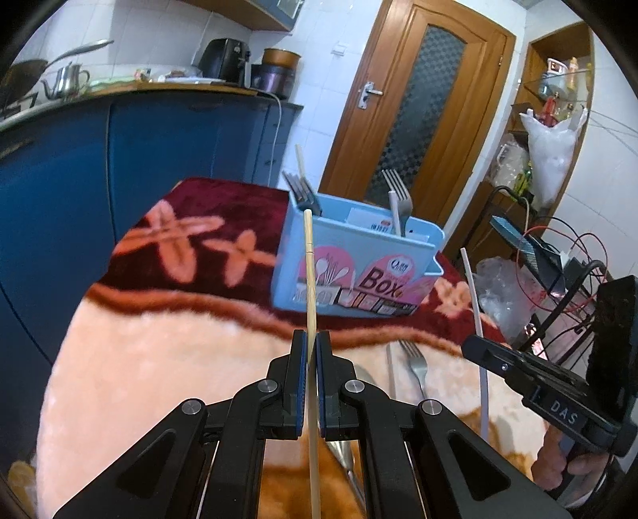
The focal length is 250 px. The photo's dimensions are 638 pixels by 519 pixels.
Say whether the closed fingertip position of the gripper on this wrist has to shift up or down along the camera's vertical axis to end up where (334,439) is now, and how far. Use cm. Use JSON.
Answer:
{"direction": "down", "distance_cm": 1.8}

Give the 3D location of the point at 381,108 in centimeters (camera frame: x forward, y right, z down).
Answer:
(112.2, 38.1, -92.5)

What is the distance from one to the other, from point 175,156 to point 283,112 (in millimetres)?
805

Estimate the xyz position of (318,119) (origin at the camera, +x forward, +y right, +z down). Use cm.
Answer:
(132.2, 3.2, -95.6)

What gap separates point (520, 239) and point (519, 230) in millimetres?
22

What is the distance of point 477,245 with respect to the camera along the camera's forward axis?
774mm

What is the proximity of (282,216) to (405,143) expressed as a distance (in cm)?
120.5

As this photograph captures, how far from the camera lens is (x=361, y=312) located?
0.267 meters

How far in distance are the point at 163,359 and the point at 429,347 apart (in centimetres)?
27.4

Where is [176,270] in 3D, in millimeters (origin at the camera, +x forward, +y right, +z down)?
(245, -152, -3)

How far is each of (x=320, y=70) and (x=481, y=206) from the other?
1224 millimetres

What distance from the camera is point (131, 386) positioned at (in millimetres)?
135

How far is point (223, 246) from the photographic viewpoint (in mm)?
295

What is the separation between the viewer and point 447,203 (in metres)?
1.350

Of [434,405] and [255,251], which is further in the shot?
[255,251]

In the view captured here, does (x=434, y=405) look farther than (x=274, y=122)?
No

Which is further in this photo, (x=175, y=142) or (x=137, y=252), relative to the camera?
(x=175, y=142)

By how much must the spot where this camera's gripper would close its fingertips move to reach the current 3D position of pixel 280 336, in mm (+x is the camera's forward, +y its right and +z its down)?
(89, -30, 23)

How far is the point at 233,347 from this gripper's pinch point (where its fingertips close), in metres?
0.097

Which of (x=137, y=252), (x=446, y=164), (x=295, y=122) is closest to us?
(x=137, y=252)

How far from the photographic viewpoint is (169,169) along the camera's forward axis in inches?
24.86

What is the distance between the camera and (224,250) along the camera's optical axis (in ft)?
0.951

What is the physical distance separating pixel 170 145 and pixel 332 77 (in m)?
1.118

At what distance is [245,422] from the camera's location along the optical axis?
60 millimetres

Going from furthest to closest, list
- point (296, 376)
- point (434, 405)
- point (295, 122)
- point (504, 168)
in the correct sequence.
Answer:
point (295, 122) > point (504, 168) > point (296, 376) > point (434, 405)

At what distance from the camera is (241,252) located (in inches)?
11.74

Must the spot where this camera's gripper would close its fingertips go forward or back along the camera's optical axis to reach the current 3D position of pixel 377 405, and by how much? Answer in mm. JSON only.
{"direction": "back", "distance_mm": 62}
